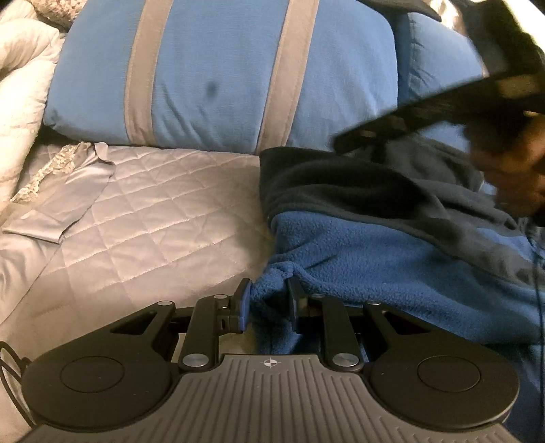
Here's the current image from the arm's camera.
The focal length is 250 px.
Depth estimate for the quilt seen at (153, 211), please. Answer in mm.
I'd say 230 millimetres.
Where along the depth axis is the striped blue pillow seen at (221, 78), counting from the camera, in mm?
It's about 268 millimetres away.
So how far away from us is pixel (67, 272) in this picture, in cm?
Estimated at 15.3 centimetres.
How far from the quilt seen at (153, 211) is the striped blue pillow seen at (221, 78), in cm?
It's about 17.9 centimetres.
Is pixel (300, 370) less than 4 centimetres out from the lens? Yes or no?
No.
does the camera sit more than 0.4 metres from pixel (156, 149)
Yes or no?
No.
